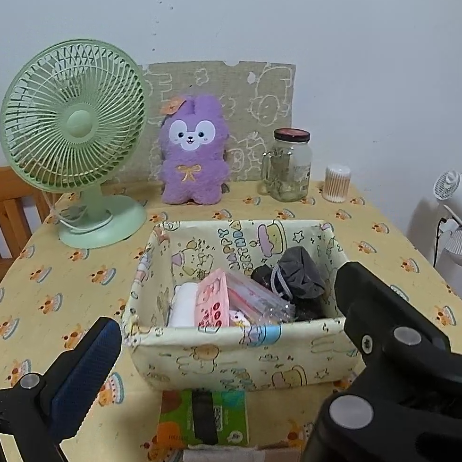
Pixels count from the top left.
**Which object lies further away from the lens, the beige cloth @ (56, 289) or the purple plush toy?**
the purple plush toy

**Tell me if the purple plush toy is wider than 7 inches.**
no

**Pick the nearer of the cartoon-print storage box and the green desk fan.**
the cartoon-print storage box

